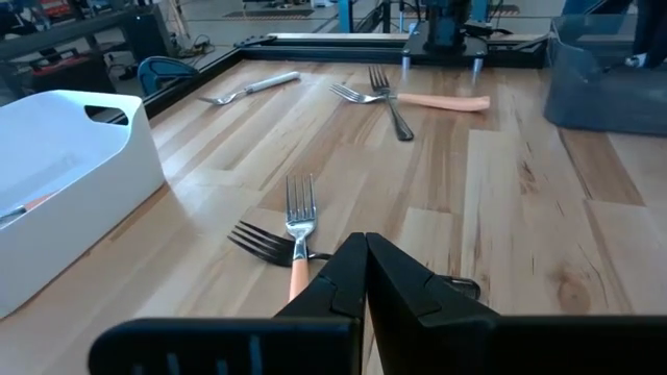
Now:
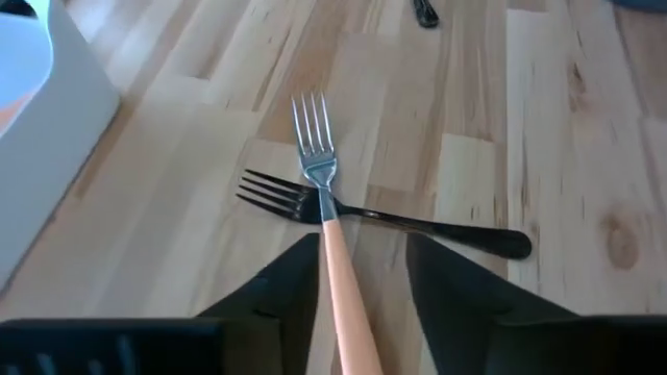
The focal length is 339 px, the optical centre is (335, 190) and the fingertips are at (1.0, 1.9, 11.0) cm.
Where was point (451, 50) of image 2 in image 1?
[422, 153]
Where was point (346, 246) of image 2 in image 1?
[309, 280]
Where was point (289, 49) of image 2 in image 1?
[296, 153]
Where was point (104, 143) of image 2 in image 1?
[142, 208]
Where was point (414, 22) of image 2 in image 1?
[394, 137]
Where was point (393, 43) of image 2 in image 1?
[376, 150]
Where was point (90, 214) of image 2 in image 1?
[115, 252]
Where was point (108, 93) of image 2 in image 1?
[157, 174]
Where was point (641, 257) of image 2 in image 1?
[592, 305]
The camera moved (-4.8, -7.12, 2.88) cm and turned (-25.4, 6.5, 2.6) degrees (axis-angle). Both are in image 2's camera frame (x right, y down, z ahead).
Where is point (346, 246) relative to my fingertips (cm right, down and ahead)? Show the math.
Same point in image 1: (309, 280)
Lens distortion: small
With the camera's turn undone = (309, 280) rotated by (25.4, -6.5, -2.6) degrees = (271, 129)
Disparity in y = 129 - 246 = -117 px
Pixels from centre = 129 - 190 = -61 px
Depth = (focal length × move down - pixels from centre × move ahead) / disparity = (339 × (-7.12) - (-61) × 2.88) / (-117) = (-2413.68 - (-175.68)) / (-117) = -2238 / (-117) = 19.1 cm
Right of the camera = (x - centre x) × depth / focal length = (346 - 335) × 19.1 / 339 = 0.6 cm
Down from the camera = (y - centre y) × depth / focal length = (246 - 190) × 19.1 / 339 = 3.2 cm
Offset = (right, down, depth) - fingertips = (0.6, 3.2, 19.1) - (1.0, 1.9, 11.0) = (-0.4, 1.3, 8.1) cm
Between the fingers? no
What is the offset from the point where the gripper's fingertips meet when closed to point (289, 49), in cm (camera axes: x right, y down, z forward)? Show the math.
Same point in image 1: (296, 153)
Lens distortion: small
With the camera's turn undone = (296, 153) rotated by (25.4, -6.5, -2.6) degrees = (240, -19)
Disparity in y = -19 - 49 = -68 px
Pixels from centre = -19 - 190 = -209 px
Depth = (focal length × move down - pixels from centre × move ahead) / disparity = (339 × (-7.12) - (-209) × 2.88) / (-68) = (-2413.68 - (-601.92)) / (-68) = -1811.76 / (-68) = 26.6 cm
Right of the camera ≈ -3.7 cm
Down from the camera ≈ -11.2 cm
Offset = (right, down, depth) - fingertips = (-3.7, -11.2, 26.6) - (1.0, 1.9, 11.0) = (-4.7, -13.1, 15.6) cm
Between the fingers? no
